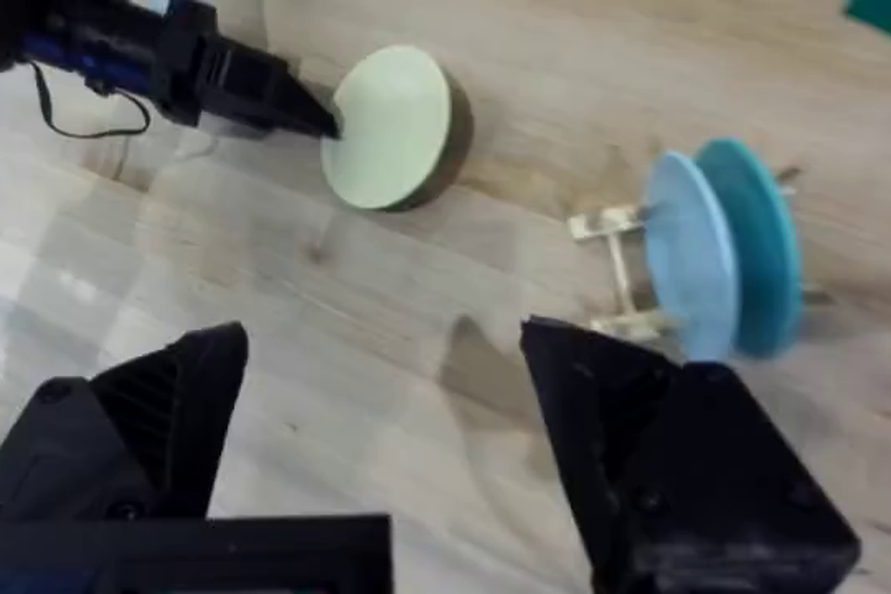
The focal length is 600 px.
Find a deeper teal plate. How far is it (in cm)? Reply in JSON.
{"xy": [744, 187], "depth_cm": 28.5}
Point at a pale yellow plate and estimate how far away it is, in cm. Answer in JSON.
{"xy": [393, 93], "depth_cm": 41.9}
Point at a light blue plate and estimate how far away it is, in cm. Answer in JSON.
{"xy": [690, 253], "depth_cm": 30.8}
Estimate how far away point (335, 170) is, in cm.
43.8
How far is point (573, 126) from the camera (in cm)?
40.5
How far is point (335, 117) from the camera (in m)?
0.442
